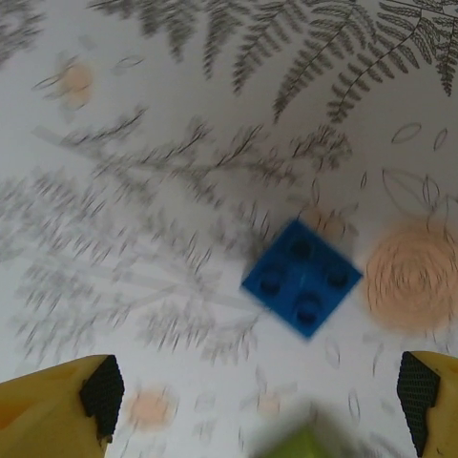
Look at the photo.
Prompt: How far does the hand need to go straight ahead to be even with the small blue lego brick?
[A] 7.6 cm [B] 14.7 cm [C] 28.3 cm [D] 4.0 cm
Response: [D] 4.0 cm

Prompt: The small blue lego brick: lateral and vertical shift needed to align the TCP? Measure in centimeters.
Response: right: 1.4 cm, then up: 0.2 cm

